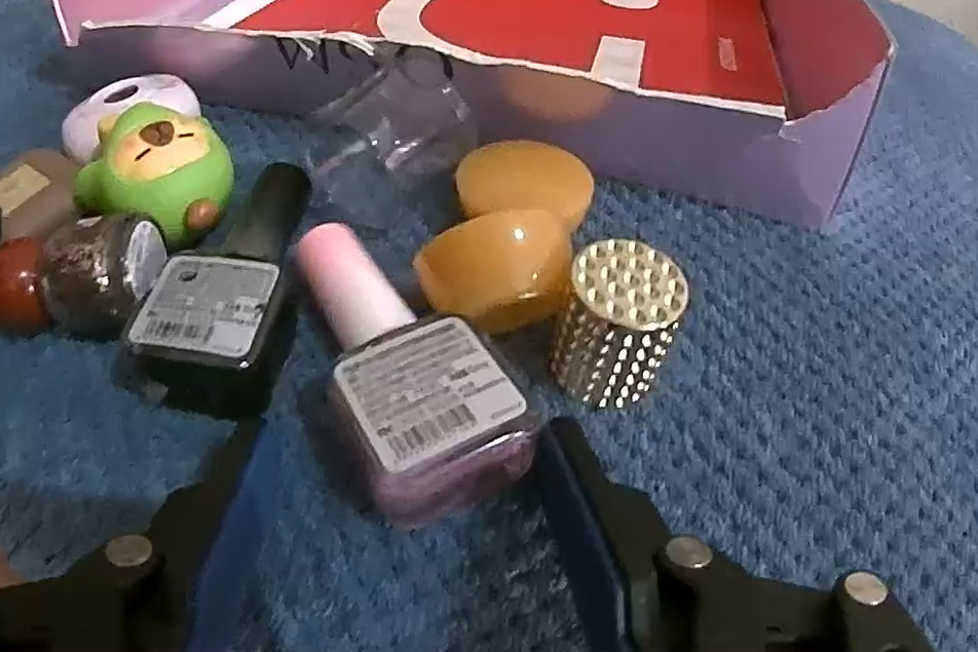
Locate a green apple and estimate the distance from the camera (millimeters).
can't see any green apple

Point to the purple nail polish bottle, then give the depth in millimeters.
[425, 411], 114 mm

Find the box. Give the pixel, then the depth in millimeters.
[609, 144], 178 mm

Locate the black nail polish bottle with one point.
[220, 318]

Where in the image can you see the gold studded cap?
[621, 324]

